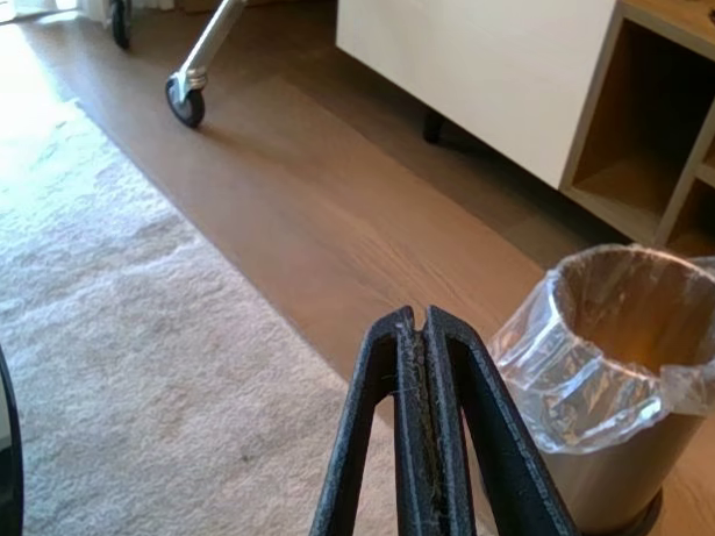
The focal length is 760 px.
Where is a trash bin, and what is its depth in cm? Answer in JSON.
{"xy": [629, 399], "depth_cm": 66.5}
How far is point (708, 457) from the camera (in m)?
1.013
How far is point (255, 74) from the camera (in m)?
1.649
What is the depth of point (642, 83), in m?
1.123
